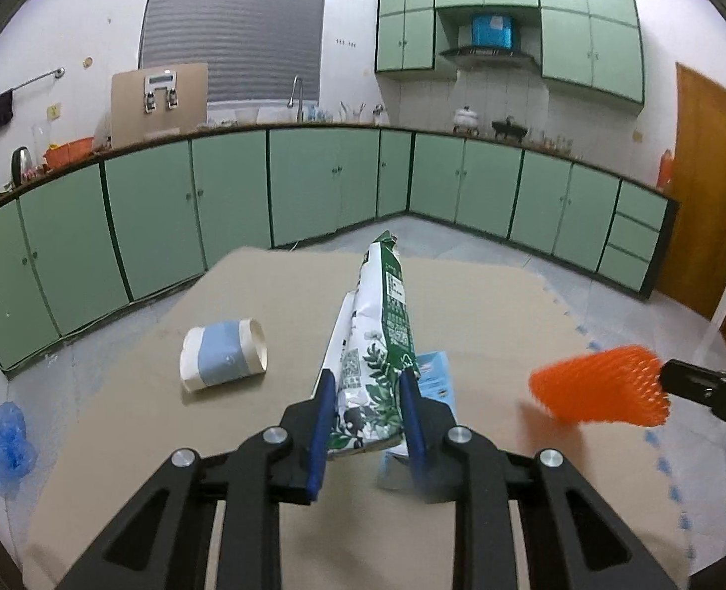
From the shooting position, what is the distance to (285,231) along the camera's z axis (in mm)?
1781

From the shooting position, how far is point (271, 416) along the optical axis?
0.757 ft

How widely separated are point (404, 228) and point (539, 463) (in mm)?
2355

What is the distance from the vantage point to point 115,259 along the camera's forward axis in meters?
1.06

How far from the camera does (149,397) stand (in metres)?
0.23

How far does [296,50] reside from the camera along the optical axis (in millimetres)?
1752

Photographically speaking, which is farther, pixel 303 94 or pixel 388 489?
pixel 303 94

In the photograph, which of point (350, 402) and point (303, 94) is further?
point (303, 94)

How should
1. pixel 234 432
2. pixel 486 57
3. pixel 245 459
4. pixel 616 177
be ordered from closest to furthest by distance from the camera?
pixel 245 459, pixel 234 432, pixel 616 177, pixel 486 57

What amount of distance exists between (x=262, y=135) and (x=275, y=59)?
3.031 feet

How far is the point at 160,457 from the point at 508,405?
0.30 metres

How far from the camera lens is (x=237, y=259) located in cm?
50.3

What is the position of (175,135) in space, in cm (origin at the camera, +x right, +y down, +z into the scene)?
(-86.4, -74.3, 107.6)

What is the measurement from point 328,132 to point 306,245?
0.74 m

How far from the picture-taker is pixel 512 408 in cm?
23.9

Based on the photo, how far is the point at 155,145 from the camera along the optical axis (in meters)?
1.02

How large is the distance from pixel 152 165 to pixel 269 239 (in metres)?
0.83

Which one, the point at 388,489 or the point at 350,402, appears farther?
the point at 388,489

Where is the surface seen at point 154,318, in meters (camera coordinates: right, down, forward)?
(-0.958, 0.101, 1.169)

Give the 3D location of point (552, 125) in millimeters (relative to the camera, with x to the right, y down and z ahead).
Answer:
(1582, -1445, 1915)

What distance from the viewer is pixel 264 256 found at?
51.2 centimetres

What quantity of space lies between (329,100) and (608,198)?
2.26m

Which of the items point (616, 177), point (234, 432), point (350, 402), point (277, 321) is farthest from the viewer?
point (616, 177)
